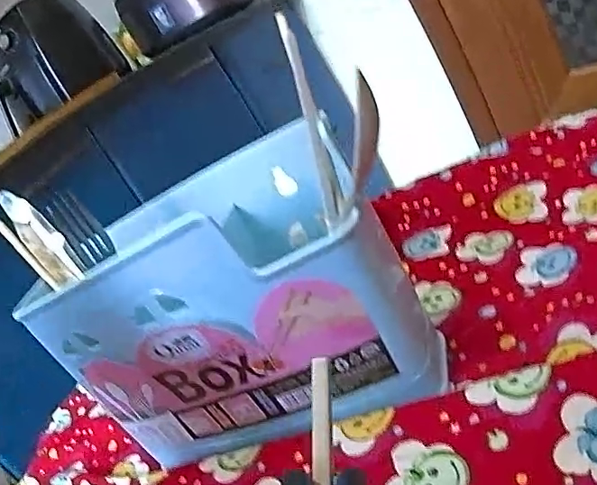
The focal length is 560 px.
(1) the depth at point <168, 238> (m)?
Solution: That's 0.225 m.
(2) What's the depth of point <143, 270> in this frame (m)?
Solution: About 0.235 m from the camera.
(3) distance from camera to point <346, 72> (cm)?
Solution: Maybe 146.8 cm.
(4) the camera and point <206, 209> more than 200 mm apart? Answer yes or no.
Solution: yes
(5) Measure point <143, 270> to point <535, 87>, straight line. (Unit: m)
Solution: It comes to 1.288 m.
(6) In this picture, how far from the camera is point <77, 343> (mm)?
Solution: 270 mm or so.
